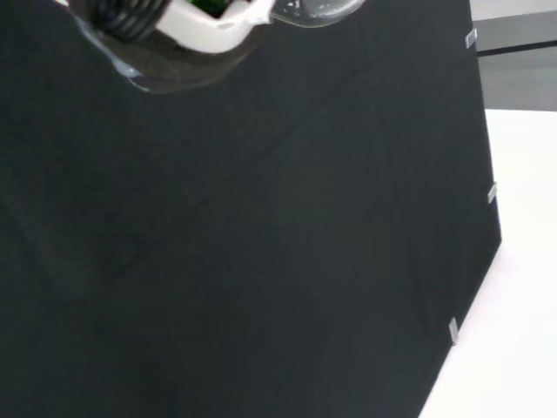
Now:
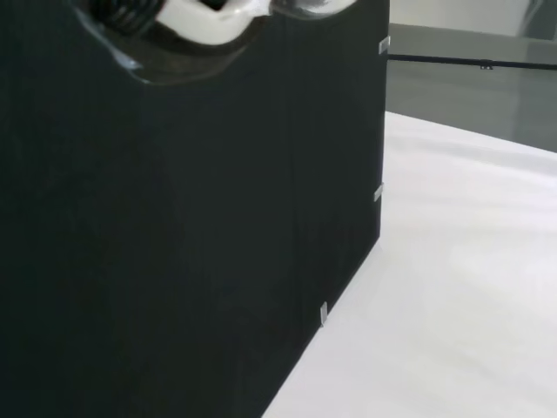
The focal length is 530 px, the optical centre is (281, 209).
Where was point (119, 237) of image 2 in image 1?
[233, 272]
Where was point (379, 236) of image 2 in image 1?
[500, 240]
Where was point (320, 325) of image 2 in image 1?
[452, 343]
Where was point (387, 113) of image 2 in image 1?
[488, 111]
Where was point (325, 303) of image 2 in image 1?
[453, 319]
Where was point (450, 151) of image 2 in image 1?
out of view
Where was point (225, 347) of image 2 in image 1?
[354, 374]
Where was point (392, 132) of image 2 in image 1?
[495, 129]
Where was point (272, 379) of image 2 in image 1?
[409, 405]
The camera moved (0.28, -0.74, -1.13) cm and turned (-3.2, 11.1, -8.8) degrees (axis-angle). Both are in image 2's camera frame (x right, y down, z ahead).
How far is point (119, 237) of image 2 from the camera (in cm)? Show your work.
In image 1: (233, 272)
Lens distortion: small
Without the rotation = (233, 272) rotated by (3.2, -11.1, 8.8) degrees = (120, 228)
Shift in y = 228 − 237 = -9 px, too small to triangulate
Depth ≈ 43.3 cm
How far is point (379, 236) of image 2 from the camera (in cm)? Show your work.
In image 1: (500, 240)
Lens distortion: small
Without the rotation = (500, 240) rotated by (3.2, -11.1, 8.8) degrees = (383, 233)
Shift in x = 383 − 379 = 4 px, too small to triangulate
Depth ≈ 109.2 cm
